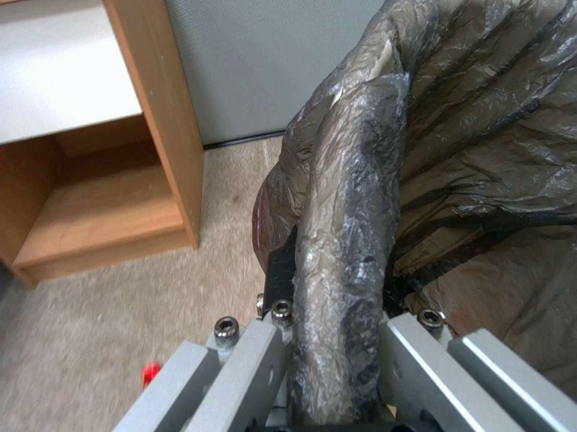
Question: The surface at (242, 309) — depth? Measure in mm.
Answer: 570 mm

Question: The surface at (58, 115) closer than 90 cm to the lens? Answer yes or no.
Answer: Yes

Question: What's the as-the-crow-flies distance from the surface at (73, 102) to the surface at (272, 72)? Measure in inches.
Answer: 18.0 in

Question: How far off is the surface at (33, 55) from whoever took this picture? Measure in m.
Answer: 0.332 m

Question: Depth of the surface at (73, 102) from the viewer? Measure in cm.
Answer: 37.9 cm

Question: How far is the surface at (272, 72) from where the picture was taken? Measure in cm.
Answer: 73.4 cm

